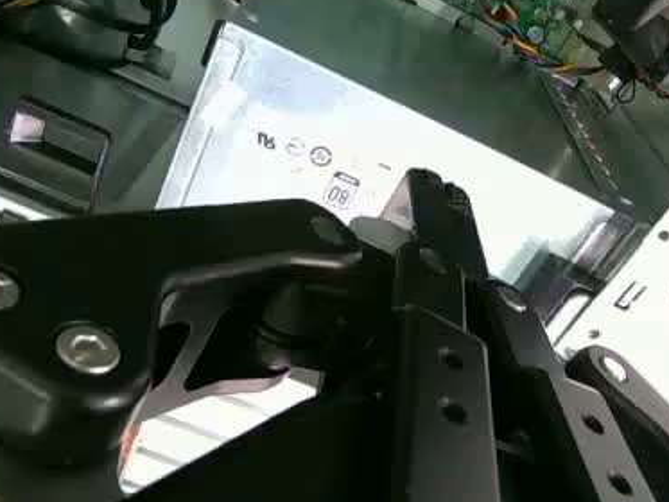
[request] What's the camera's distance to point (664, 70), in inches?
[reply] 7.8 inches
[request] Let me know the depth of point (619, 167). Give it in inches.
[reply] 10.1 inches
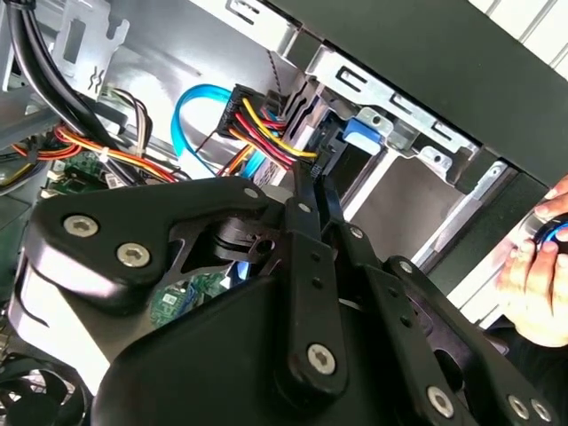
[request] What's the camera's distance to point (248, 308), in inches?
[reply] 3.1 inches
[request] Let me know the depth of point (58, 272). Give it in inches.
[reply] 2.6 inches
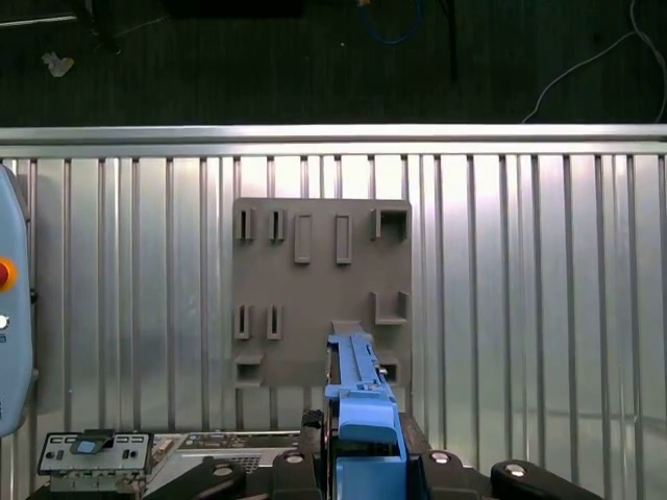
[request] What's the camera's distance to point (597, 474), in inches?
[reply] 19.4 inches
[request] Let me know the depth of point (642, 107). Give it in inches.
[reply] 53.0 inches
